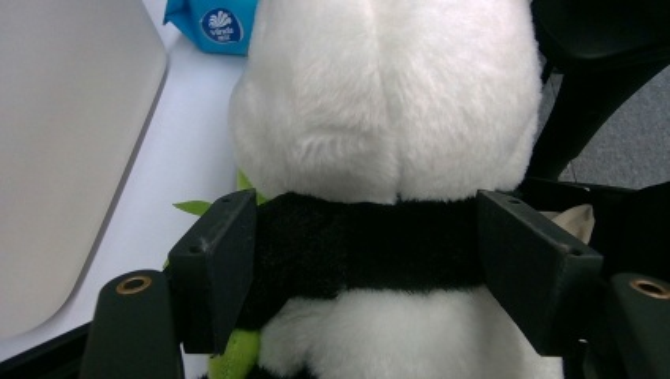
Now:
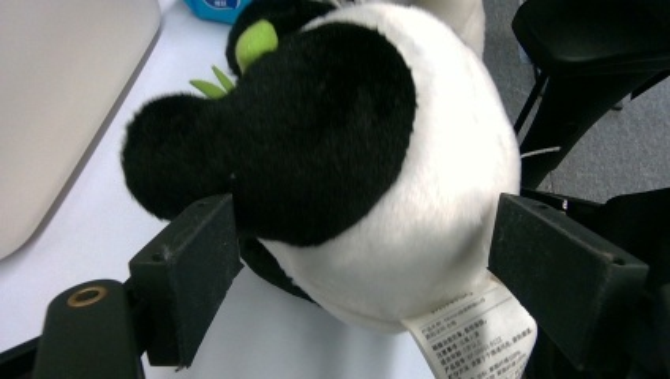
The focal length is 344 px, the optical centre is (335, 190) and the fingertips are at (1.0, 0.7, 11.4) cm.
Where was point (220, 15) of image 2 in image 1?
[225, 47]
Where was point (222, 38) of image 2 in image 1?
[229, 70]
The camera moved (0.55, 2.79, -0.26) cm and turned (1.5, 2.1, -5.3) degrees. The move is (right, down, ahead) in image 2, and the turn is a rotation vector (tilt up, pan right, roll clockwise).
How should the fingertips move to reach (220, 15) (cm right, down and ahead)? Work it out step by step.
Match in image 1: (225, 47)
Lens distortion: small
With the camera's turn undone = (225, 47) rotated by (-1.5, -2.1, 5.3) degrees = (226, 46)
Parallax in y = 46 − 15 = 31 px
Pixels from centre = 46 − 190 = -144 px
Depth = (focal length × move down − pixels from centre × move ahead) ÷ parallax = (344 × 2.79 − (-144) × (-0.26)) ÷ 31 = (959.76 − 37.44) ÷ 31 = 922.32 ÷ 31 = 29.8 cm
Right of the camera = (x − centre x) × depth ÷ focal length = (220 − 335) × 29.8 ÷ 344 = -10.0 cm
Down from the camera = (y − centre y) × depth ÷ focal length = (15 − 190) × 29.8 ÷ 344 = -15.2 cm
From the fingertips = (right, down, depth) − fingertips = (-10.0, -15.2, 29.8) − (1.0, 0.7, 11.4) = (-11.0, -15.9, 18.4) cm
Would closing now pinch that exact spot? no
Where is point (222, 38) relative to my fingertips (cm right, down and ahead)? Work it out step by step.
Match in image 1: (229, 70)
Lens distortion: small
With the camera's turn undone = (229, 70) rotated by (-1.5, -2.1, 5.3) degrees = (227, 69)
Parallax in y = 69 − 38 = 31 px
Pixels from centre = 69 − 190 = -121 px
Depth = (focal length × move down − pixels from centre × move ahead) ÷ parallax = (344 × 2.79 − (-121) × (-0.26)) ÷ 31 = (959.76 − 31.46) ÷ 31 = 928.3 ÷ 31 = 29.9 cm
Right of the camera = (x − centre x) × depth ÷ focal length = (222 − 335) × 29.9 ÷ 344 = -9.8 cm
Down from the camera = (y − centre y) × depth ÷ focal length = (38 − 190) × 29.9 ÷ 344 = -13.2 cm
From the fingertips = (right, down, depth) − fingertips = (-9.8, -13.2, 29.9) − (1.0, 0.7, 11.4) = (-10.8, -13.9, 18.5) cm
Would closing now pinch that exact spot? no
